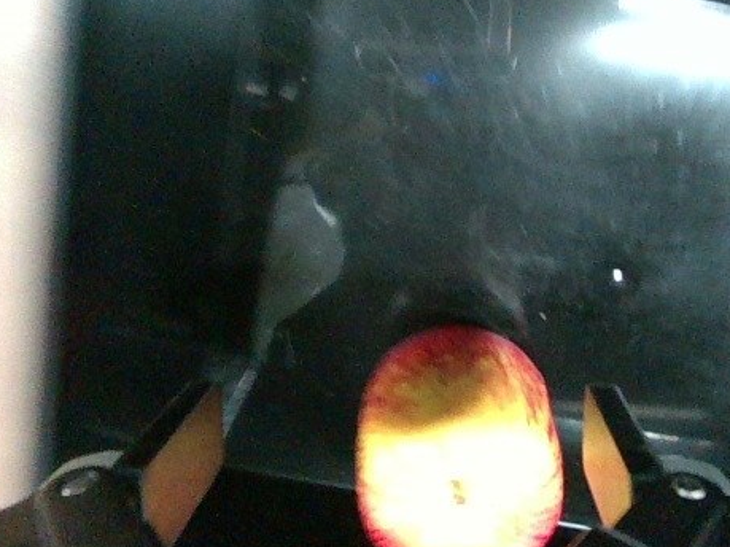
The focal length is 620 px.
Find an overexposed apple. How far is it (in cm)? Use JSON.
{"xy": [462, 446], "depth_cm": 17.6}
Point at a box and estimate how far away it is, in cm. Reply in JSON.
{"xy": [565, 115], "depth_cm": 22.1}
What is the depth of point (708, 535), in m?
0.094
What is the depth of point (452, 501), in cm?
17.3
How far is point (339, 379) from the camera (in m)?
0.245
